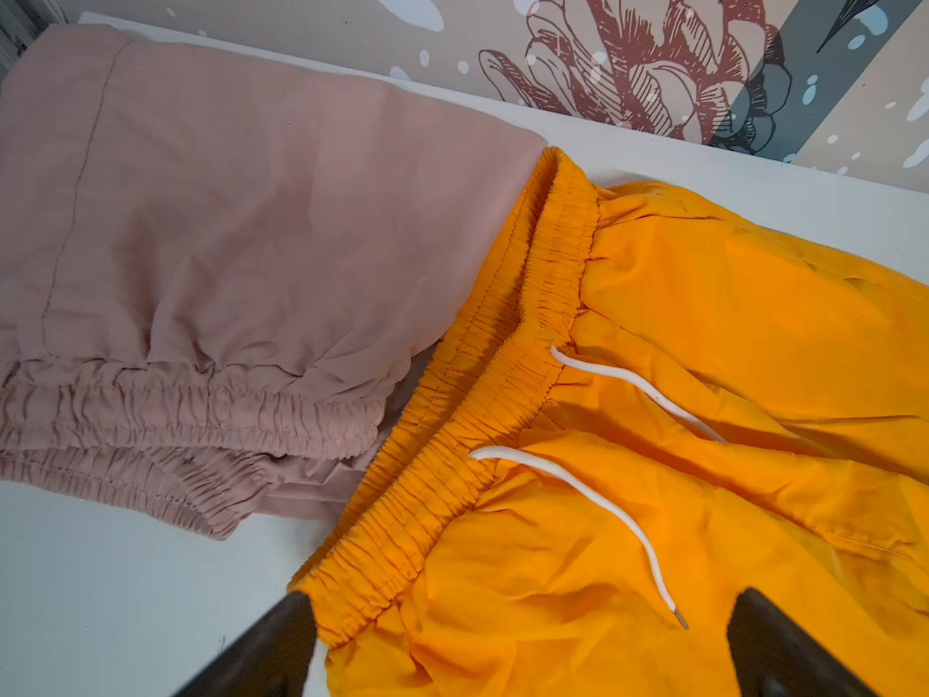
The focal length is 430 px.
1. Which of these two is closer to the gripper's fingertips: the pink cloth at [220, 230] or the waistband at [491, 373]?
waistband
2. Compared with the white drawstring at [495, 452], is the pink cloth at [220, 230] on the right or the left in the picture?
left
3. If the robot picked up the white drawstring at [495, 452] and carried it over to the pink cloth at [220, 230], would it move up or down in the image?
up
